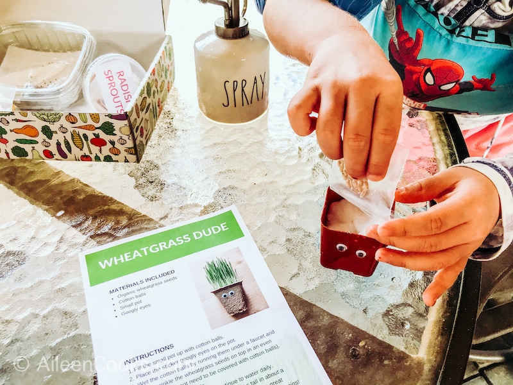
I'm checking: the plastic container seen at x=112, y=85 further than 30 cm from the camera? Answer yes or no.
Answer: Yes
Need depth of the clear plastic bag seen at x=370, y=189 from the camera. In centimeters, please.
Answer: The depth is 43.3 cm.
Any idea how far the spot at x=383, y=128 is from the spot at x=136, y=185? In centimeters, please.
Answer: Approximately 25.6 cm.
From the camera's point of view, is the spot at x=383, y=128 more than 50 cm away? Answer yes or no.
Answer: No
